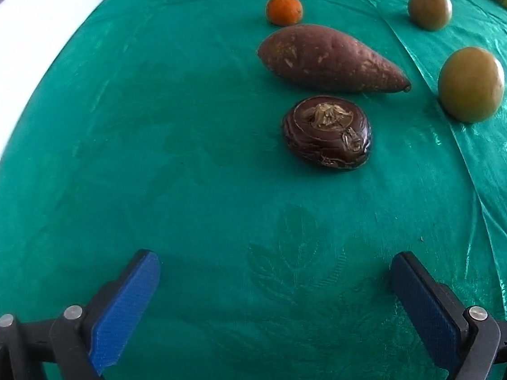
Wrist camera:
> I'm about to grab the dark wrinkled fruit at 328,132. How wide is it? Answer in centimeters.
It's about 4.4 cm across.
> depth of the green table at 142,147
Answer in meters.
Somewhere near 0.147 m.
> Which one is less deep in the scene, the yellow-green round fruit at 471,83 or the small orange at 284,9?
It looks like the yellow-green round fruit is nearer.
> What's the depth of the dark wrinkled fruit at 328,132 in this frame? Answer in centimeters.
About 12.3 cm from the camera.
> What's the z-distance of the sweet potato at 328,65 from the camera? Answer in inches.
I'd estimate 5.6 in.
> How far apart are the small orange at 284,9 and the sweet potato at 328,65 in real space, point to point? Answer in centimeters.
approx 9.8 cm
